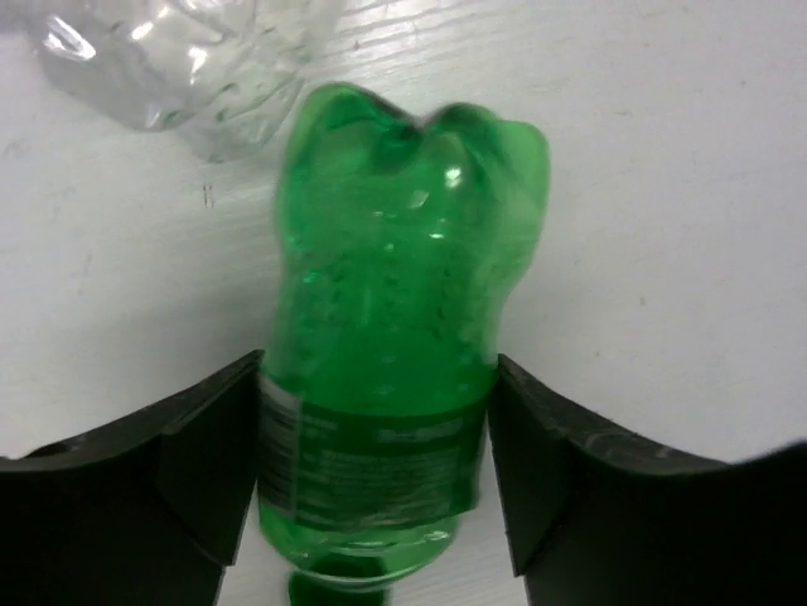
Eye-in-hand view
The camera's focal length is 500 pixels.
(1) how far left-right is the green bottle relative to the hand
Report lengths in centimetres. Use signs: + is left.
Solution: -0.8
